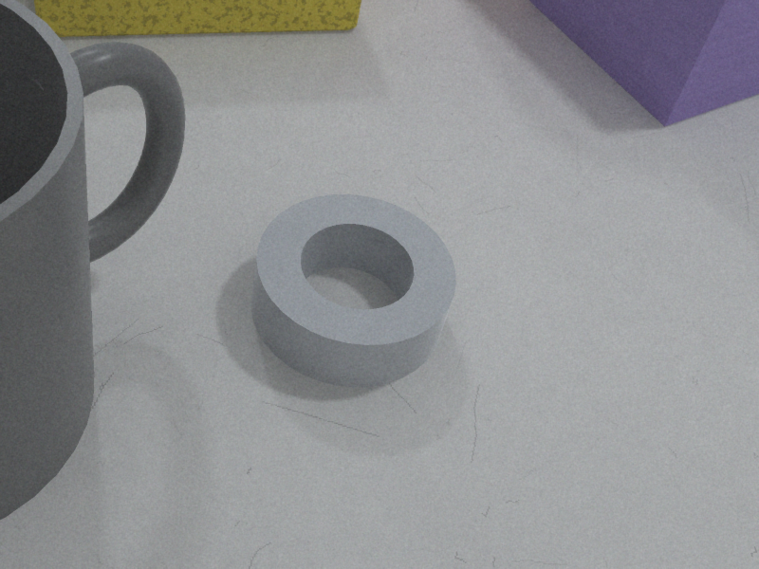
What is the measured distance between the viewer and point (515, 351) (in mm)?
315

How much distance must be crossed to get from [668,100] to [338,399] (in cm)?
18.2

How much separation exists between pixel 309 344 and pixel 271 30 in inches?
6.04

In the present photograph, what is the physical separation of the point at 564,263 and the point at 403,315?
0.075 m

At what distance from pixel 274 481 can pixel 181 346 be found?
4.8 cm

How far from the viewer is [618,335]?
0.327m

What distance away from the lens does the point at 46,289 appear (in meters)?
0.216

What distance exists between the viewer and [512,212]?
35.4cm

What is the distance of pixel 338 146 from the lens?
0.361 meters

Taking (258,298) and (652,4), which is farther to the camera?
(652,4)

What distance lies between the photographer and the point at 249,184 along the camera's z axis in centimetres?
34.2

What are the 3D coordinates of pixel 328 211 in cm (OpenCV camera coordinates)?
(-1.5, -2.1, 31.3)

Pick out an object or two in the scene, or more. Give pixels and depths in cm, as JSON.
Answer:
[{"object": "mug", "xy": [59, 232], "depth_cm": 21.1}]

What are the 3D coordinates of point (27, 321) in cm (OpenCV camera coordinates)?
(-7.0, 0.7, 21.5)

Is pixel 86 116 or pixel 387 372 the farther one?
pixel 86 116

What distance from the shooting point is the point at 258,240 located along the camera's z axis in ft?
1.072

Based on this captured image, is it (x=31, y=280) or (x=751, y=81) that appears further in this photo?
(x=751, y=81)

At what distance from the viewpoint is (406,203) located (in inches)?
13.72
